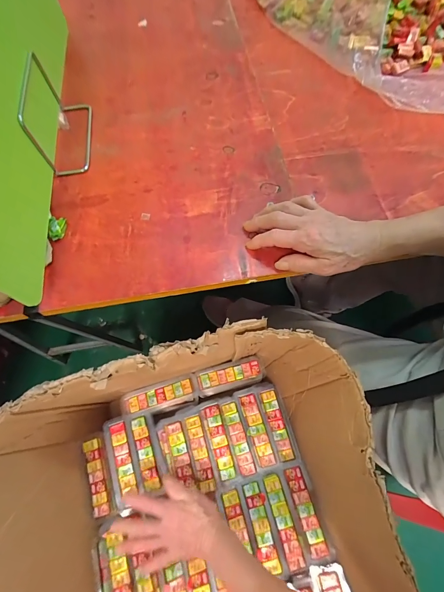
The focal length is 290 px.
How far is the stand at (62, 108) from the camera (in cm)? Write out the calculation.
Edge pixels: (24, 72), (90, 165)
Physical span: about 16.4 cm
Apparent span = sqrt((90 - 24)^2 + (165 - 72)^2) = 114 px
Depth = focal length * physical span / apparent span = 290 * 16.4 / 114 = 41.7 cm
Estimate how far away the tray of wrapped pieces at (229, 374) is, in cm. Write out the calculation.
Edge pixels: (197, 385), (261, 367)
Physical span: about 13.6 cm
Apparent span = sqrt((261 - 197)^2 + (385 - 367)^2) = 66 px
Depth = focal length * physical span / apparent span = 290 * 13.6 / 66 = 59.8 cm
